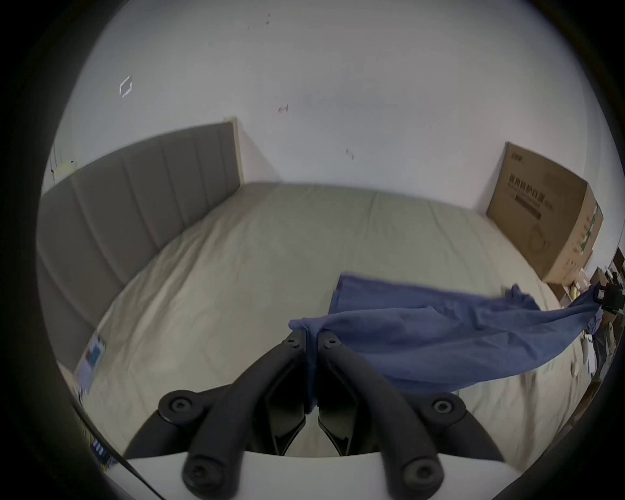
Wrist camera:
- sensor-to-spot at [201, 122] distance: 776 mm.
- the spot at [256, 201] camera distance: 733 mm.
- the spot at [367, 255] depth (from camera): 462 mm.
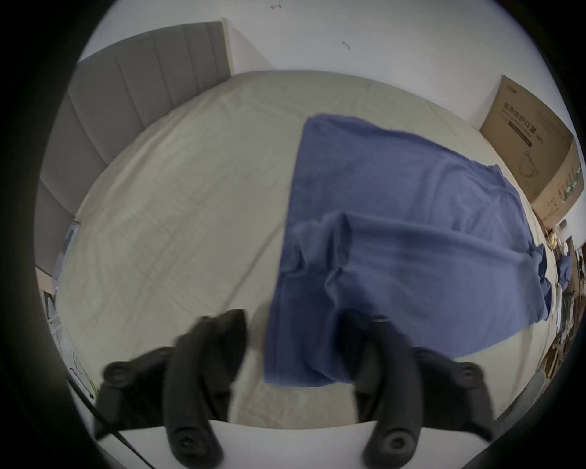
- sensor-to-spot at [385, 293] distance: 136 mm.
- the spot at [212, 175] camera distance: 191 mm.
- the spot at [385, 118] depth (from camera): 285 mm.
